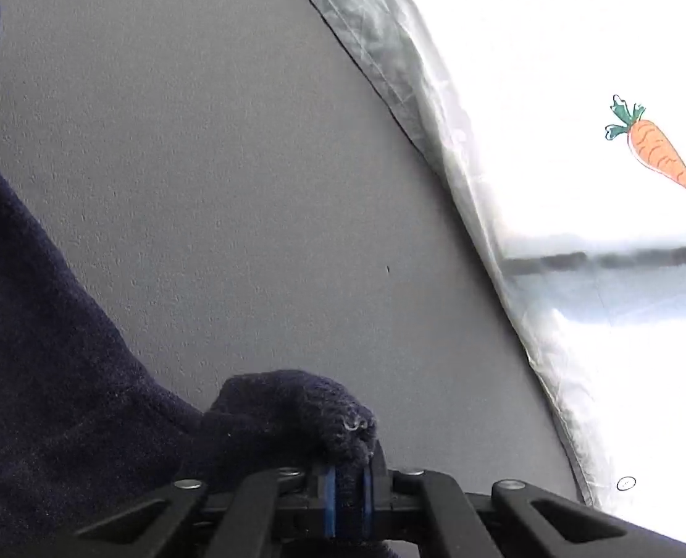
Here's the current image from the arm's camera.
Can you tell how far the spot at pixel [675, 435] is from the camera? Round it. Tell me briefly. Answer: The spot at pixel [675, 435] sits about 34 cm away.
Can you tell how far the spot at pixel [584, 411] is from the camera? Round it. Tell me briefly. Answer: The spot at pixel [584, 411] sits about 43 cm away.
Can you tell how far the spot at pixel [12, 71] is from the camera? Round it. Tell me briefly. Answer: The spot at pixel [12, 71] sits about 19 cm away.
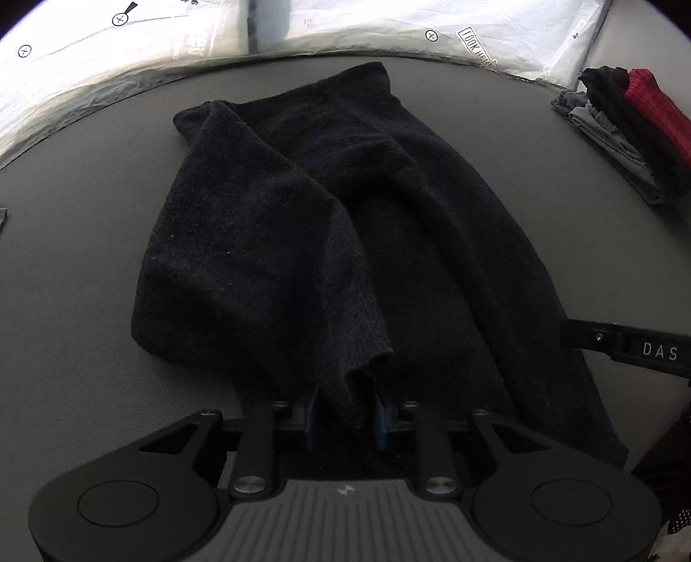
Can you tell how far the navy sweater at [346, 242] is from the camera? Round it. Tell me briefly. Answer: The navy sweater at [346, 242] sits about 17 cm away.
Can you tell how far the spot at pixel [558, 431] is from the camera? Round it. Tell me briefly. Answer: The spot at pixel [558, 431] sits about 16 cm away.
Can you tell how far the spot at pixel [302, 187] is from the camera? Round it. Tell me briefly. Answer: The spot at pixel [302, 187] sits about 19 cm away.
